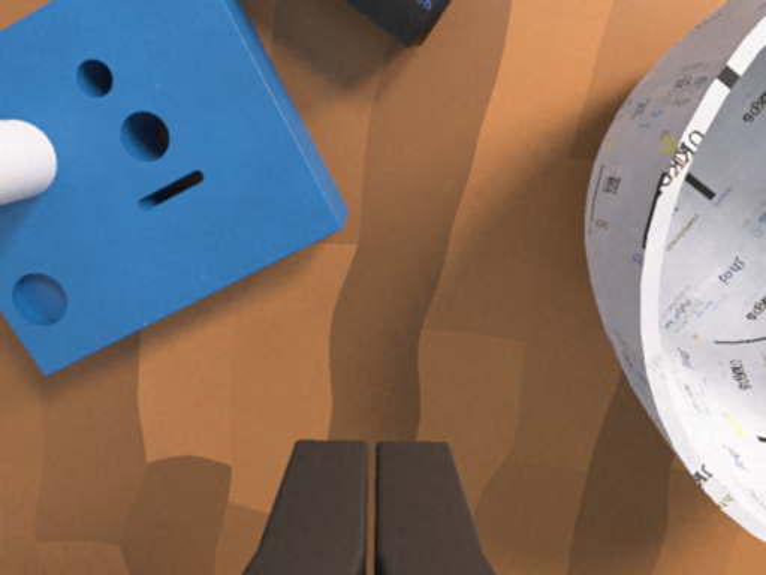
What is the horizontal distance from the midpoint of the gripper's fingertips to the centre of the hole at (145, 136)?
~0.102 m
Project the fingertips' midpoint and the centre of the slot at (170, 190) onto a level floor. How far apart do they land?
~0.088 m
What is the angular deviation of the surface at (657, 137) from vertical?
~2°
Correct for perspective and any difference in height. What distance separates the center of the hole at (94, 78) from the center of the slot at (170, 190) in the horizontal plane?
~0.050 m
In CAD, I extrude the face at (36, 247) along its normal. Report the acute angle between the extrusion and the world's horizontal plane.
~90°
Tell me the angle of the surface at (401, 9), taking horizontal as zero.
~44°
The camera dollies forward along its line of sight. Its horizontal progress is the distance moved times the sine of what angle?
~16°
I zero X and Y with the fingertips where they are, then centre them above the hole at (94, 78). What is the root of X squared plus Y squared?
~0.128 m
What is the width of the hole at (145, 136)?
~0.020 m
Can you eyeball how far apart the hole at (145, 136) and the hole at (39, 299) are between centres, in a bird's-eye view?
~0.084 m
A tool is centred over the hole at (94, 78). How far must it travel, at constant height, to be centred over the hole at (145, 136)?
~0.028 m
